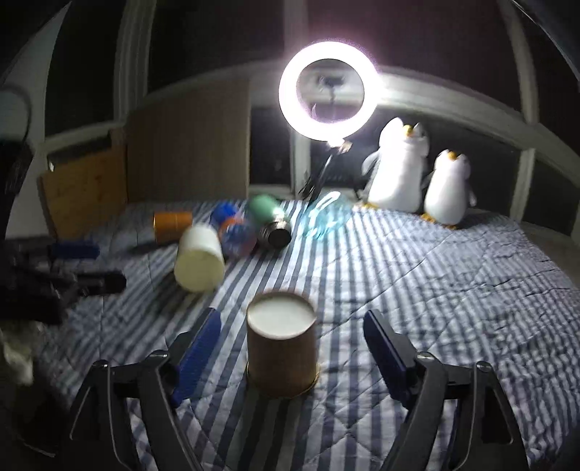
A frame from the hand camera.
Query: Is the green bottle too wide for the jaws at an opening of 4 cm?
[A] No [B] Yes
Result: B
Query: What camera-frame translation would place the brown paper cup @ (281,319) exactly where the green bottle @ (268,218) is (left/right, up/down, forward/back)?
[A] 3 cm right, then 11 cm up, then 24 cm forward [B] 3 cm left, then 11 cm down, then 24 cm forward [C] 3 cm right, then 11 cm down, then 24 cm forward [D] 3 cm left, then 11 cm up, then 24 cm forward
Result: D
